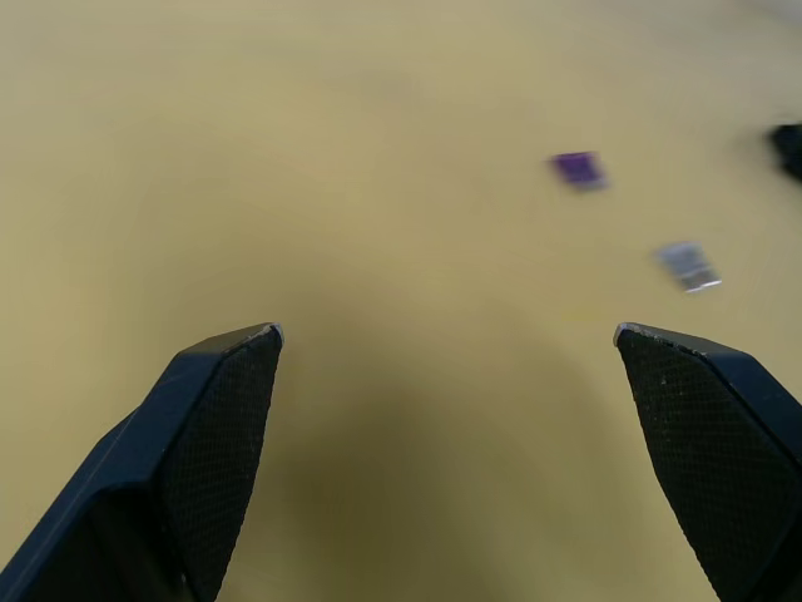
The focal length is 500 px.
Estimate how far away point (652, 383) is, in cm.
9.0
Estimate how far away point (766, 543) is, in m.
0.061
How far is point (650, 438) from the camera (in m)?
0.090
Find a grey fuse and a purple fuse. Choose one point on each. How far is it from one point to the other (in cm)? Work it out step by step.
Grey fuse: pixel (688, 264), depth ≈ 17.1 cm
Purple fuse: pixel (577, 169), depth ≈ 18.8 cm
Offset across the image ≈ 5.0 cm
Depth offset = 18.8 − 17.1 = 1.7 cm
Distance = √(offset across the image² + depth offset²) = √(5.0² + 1.7²) = 5.3 cm
